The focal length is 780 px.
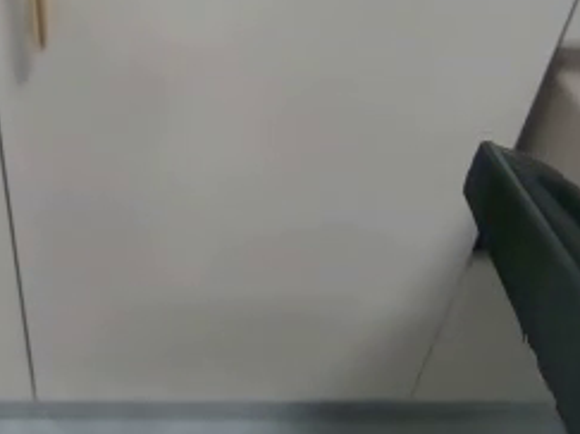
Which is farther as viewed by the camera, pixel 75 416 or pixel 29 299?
pixel 75 416

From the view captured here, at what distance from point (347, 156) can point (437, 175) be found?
0.082 meters

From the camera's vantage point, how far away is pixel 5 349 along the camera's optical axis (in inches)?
29.22

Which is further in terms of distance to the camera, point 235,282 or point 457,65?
point 235,282

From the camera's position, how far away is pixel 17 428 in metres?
0.890

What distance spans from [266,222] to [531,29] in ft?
0.805

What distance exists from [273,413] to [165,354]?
0.758ft

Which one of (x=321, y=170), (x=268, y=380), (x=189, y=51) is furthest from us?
(x=268, y=380)

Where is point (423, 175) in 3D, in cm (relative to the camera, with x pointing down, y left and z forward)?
(-3.4, -10.3, 66.9)

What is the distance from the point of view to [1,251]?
64.1 centimetres

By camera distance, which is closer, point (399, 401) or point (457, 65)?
point (457, 65)

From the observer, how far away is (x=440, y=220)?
71.1 centimetres

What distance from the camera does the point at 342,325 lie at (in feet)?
2.613

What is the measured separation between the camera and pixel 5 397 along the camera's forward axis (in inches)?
31.50

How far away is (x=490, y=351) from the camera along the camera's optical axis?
871mm

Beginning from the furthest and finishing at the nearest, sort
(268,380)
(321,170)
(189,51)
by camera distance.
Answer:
(268,380)
(321,170)
(189,51)

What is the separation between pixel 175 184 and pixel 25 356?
0.272 meters

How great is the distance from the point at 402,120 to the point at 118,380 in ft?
1.318

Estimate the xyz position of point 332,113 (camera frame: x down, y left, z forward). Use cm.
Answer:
(-7.8, -2.9, 60.4)

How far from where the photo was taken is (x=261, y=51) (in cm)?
55.2

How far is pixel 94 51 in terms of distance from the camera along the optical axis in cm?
52.3

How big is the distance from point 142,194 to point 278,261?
149 millimetres

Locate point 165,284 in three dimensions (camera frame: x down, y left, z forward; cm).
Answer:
(6.2, 11.4, 70.8)
